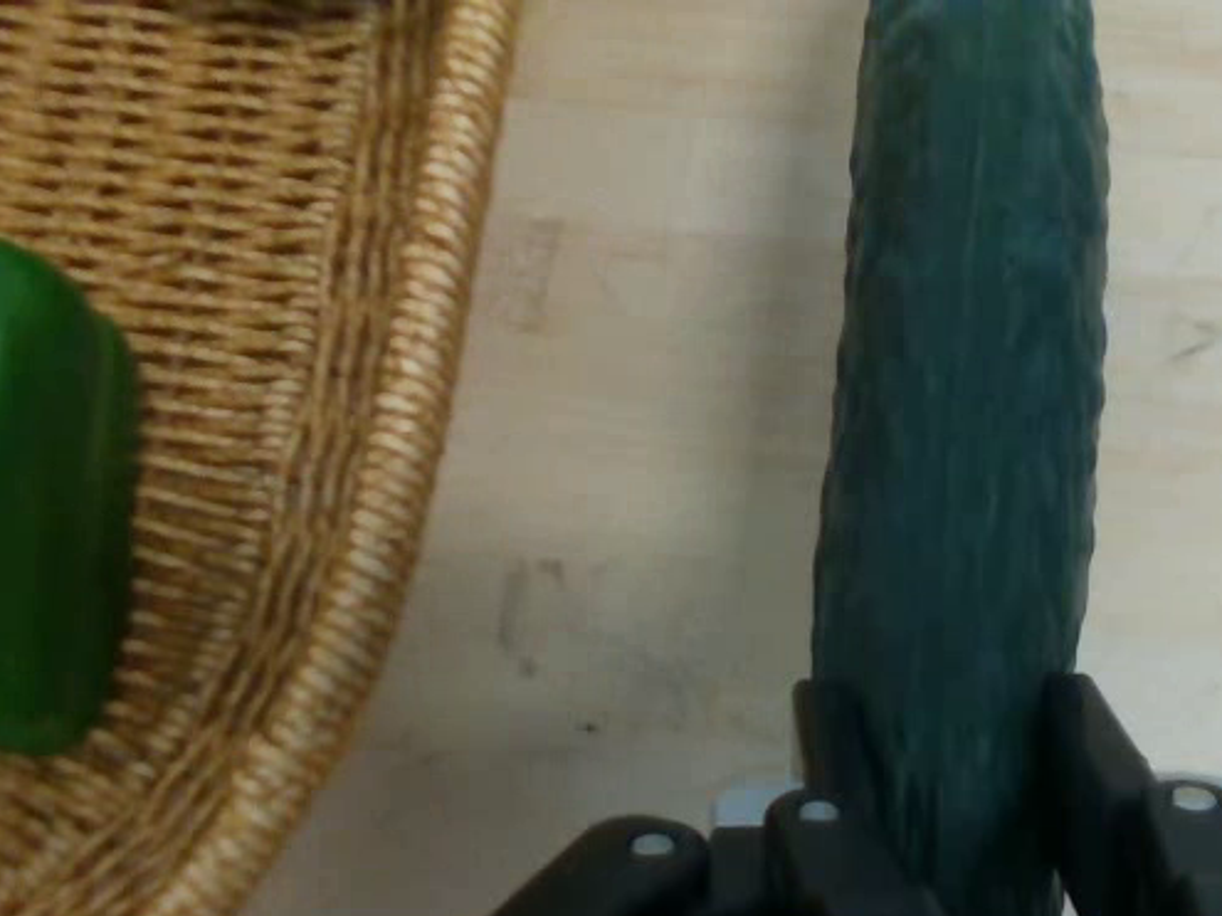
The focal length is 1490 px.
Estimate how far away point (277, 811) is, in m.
0.20
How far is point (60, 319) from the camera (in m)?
0.24
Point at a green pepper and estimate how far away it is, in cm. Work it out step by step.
Pixel: (1, 495)
Edge pixels: (28, 253), (28, 754)
Size in the image = 754 − 253 = 501 px
Real size ≈ 8.0 cm
Distance from the camera = focal length × real size / size in the image = 1490 × 8.0 / 501 = 23.8 cm
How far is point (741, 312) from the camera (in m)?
0.29
